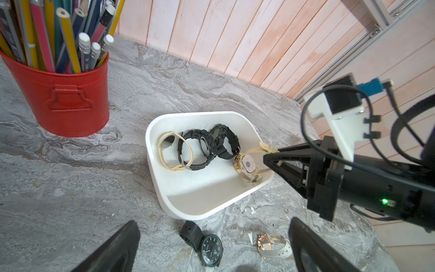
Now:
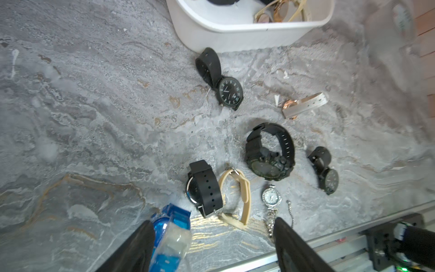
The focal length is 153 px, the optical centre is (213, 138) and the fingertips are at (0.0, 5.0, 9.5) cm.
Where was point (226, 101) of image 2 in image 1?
[209, 261]
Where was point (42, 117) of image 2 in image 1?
out of view
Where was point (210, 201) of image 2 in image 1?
out of view
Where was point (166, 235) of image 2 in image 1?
out of view
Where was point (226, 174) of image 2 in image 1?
out of view
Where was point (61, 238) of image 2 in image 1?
out of view
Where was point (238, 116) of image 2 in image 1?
[222, 270]
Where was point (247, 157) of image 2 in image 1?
out of view
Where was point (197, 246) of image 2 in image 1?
out of view
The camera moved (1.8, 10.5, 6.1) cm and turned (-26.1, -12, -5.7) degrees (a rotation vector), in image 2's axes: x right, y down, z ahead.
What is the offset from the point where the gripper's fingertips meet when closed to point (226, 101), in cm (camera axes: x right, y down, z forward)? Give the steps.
Match in image 1: (209, 261)
Lens distortion: small, but non-square pixels can throw off triangulation
Estimated depth ~ 21.5 cm
Right of the camera ~ 1.8 cm
Down from the camera ~ -4.9 cm
Offset = (right, down, depth) - fingertips = (1.8, -4.9, 21.5) - (0.0, 5.0, 9.5) = (1.8, -9.9, 12.0) cm
Between the fingers? no
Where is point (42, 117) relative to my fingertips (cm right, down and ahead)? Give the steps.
Match in image 1: out of view, so can't triangulate
Estimated depth ~ 15.5 cm
Right of the camera ~ -17.5 cm
Down from the camera ~ -2.0 cm
Offset = (right, down, depth) - fingertips = (-17.5, -2.0, 15.5) - (0.0, 5.0, 9.5) = (-17.5, -7.0, 6.0) cm
Between the fingers? no
